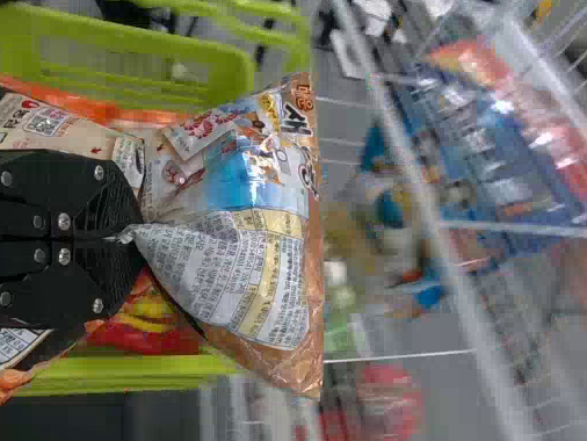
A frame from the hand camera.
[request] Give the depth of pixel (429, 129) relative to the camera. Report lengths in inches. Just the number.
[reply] 20.3
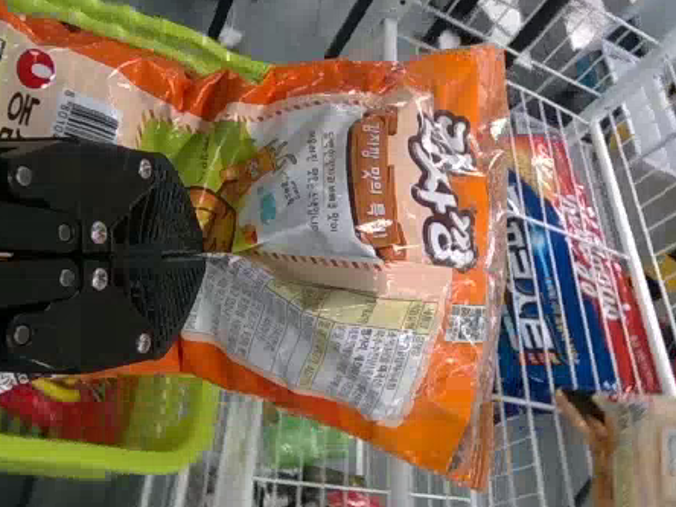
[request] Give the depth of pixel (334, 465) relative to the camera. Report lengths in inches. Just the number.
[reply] 33.6
